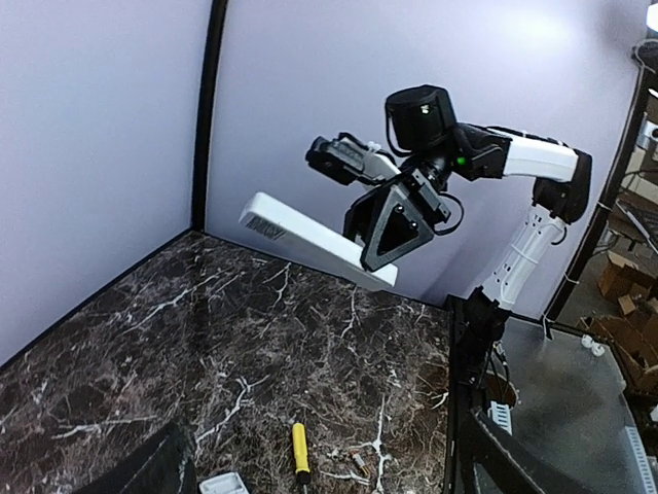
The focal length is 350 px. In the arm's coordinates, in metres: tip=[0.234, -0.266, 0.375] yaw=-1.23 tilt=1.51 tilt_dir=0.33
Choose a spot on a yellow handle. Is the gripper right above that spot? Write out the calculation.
Yellow handle: at (300, 452)
Where the gripper would land: below the image
Error right in the image ≈ 0.032 m
Error up in the image ≈ 0.190 m
Image right, in the arm's axes = (cos(yaw), sin(yaw)) = (cos(-1.23), sin(-1.23)) = (0.334, -0.942)
Image up, in the arm's axes = (-sin(yaw), cos(yaw)) = (0.942, 0.334)
Move = error right * image right + error up * image up = 0.032 * (0.334, -0.942) + 0.190 * (0.942, 0.334) = (0.190, 0.033) m
New position = tip + move = (0.234, -0.266) + (0.190, 0.033) = (0.424, -0.233) m
Length of the move = sqrt(0.190^2 + 0.033^2) = 0.193 m
Lined up (within 0.02 m)? 0.193 >= 0.02, so no
